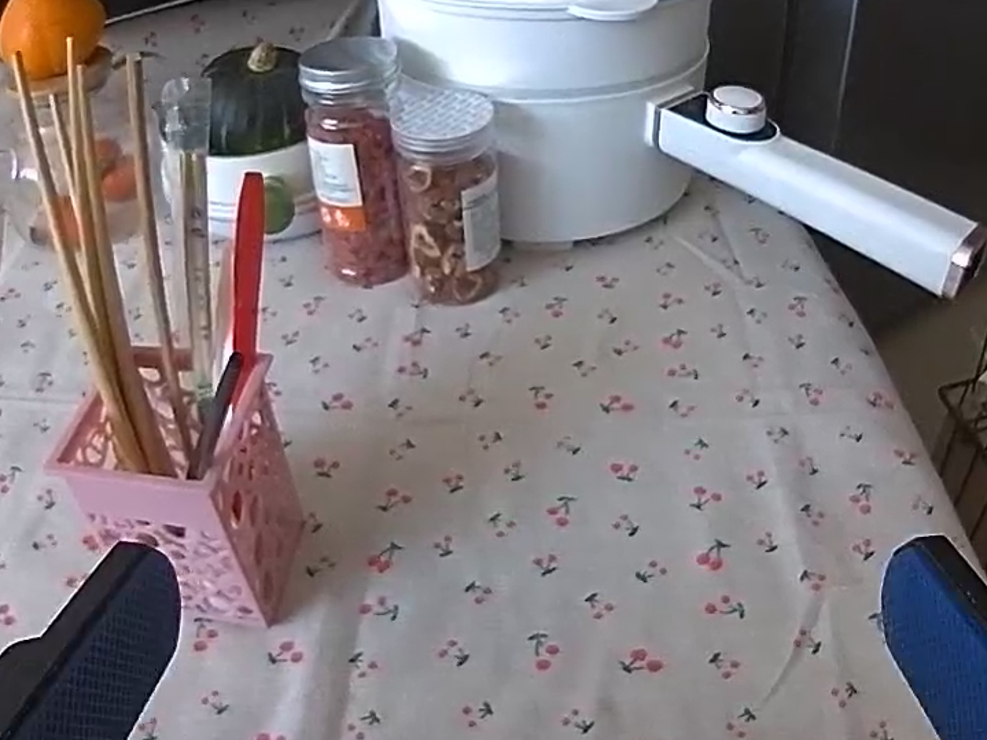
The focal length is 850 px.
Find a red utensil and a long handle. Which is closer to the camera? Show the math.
Red utensil: pixel (249, 257), depth ≈ 32.4 cm
Long handle: pixel (818, 192), depth ≈ 43.5 cm
Compare the depths: 32.4 < 43.5
Closer to the camera: red utensil
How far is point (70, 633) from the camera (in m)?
0.081
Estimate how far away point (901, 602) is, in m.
0.103
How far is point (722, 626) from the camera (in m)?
0.342
